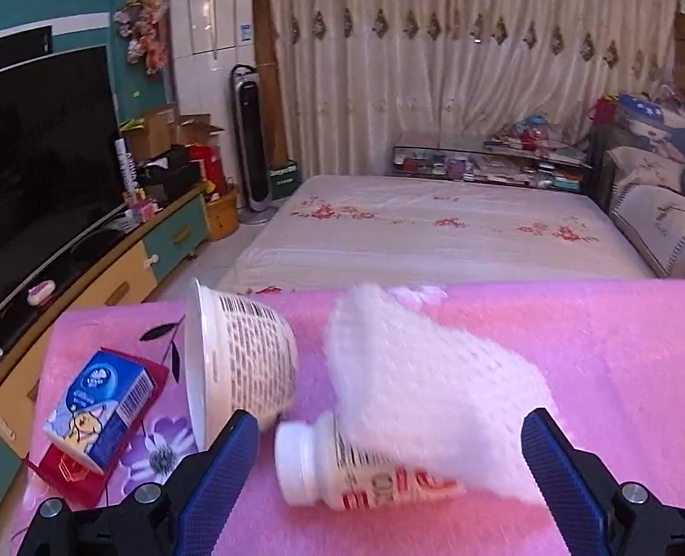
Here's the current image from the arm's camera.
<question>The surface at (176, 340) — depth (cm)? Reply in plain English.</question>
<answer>In this image, the depth of the surface at (176, 340) is roughly 25.3 cm.</answer>
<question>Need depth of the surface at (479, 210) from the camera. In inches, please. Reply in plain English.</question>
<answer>The z-distance from the camera to the surface at (479, 210) is 69.4 in.</answer>
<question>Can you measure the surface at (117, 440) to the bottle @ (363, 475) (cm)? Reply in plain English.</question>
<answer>The distance separating the surface at (117, 440) and the bottle @ (363, 475) is roughly 15.8 cm.</answer>
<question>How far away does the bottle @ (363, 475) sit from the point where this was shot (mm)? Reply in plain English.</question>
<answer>Seen from the camera, the bottle @ (363, 475) lies at a depth of 137 mm.</answer>
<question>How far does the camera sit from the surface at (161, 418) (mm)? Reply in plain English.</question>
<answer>The range from the camera to the surface at (161, 418) is 212 mm.</answer>
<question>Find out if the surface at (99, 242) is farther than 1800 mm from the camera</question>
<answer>no</answer>
